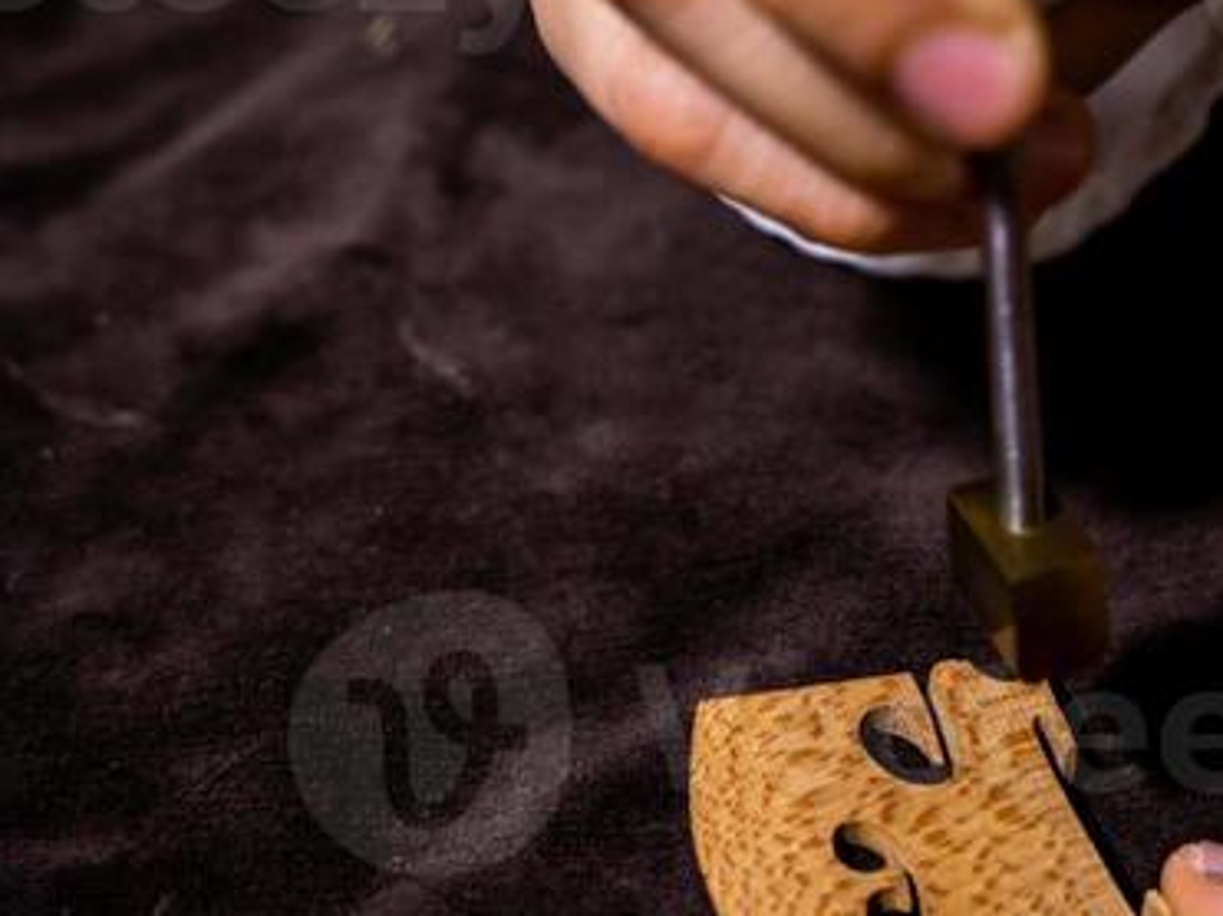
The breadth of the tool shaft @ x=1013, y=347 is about 0.004 meters.
